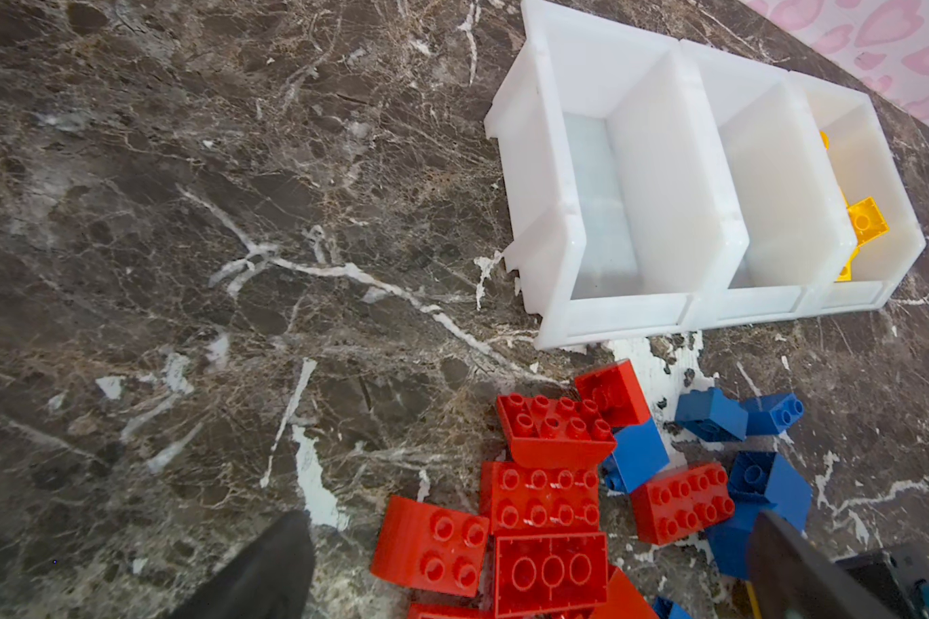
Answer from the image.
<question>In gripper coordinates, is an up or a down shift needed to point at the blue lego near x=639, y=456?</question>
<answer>down</answer>
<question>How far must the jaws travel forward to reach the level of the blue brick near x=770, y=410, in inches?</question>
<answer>6.8 in</answer>
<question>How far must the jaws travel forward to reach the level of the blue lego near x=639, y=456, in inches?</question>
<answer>5.4 in</answer>
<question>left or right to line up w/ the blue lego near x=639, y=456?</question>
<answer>right</answer>
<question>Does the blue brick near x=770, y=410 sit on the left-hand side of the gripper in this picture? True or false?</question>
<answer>false</answer>
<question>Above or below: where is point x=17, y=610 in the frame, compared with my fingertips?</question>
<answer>below</answer>
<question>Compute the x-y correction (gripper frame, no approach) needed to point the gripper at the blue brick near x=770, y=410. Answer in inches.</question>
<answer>right by 6.4 in, down by 5.0 in</answer>
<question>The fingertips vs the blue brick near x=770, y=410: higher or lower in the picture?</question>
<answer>lower</answer>
